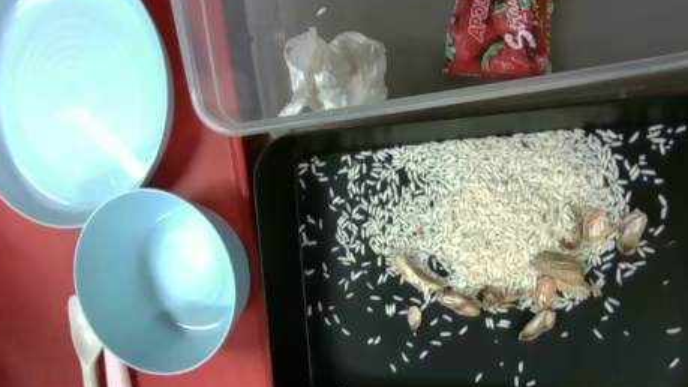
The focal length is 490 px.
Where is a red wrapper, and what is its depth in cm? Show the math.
Position in the image: (501, 29)
Opposite edges: (450, 31), (549, 31)
Span in pixels = 549 − 450 = 99 px
Physical span ≈ 5.0 cm
Distance from the camera = focal length × physical span / span in pixels = 490 × 5.0 / 99 = 24.7 cm
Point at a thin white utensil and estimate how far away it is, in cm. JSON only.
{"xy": [90, 384], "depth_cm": 38.6}
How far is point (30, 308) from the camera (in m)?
0.400
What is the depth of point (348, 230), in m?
0.308
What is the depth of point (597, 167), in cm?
26.0
